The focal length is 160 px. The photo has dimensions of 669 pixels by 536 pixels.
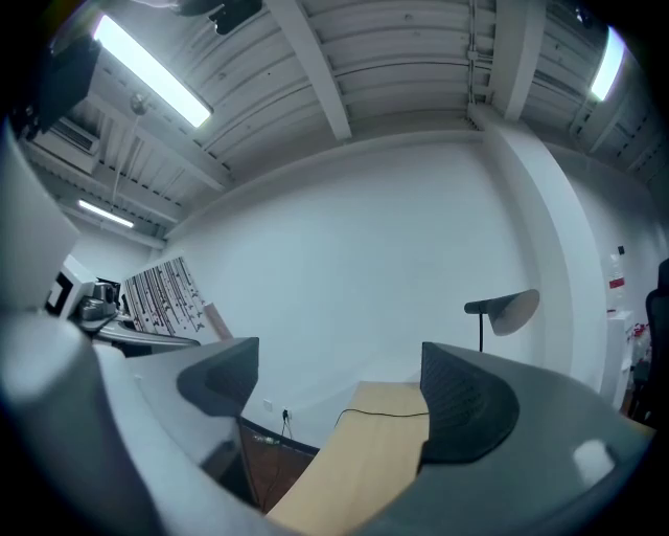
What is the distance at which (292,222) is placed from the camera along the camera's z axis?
4.177 ft

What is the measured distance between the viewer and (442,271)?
2.663 ft

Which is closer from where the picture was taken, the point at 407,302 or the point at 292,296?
the point at 407,302

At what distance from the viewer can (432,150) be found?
97.1cm

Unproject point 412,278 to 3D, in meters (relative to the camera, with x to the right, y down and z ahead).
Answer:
(0.450, 0.071, 0.866)

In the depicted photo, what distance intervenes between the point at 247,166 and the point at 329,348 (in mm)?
2228

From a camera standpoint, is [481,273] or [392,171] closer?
[481,273]

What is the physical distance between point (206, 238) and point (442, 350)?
2.574 metres

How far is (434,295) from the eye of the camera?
0.801m

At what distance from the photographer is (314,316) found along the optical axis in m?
1.022

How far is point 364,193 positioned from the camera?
1097 mm

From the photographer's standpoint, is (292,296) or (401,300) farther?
(292,296)

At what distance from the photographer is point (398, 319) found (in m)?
0.842

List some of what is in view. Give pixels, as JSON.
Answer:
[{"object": "tabletop", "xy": [365, 440]}, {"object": "black desk lamp", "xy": [503, 309]}]

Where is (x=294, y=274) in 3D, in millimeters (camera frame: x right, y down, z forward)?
(-304, 60, 1150)

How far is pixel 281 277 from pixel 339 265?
0.473 metres

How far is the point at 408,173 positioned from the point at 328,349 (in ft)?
4.419

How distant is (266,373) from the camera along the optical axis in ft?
3.470
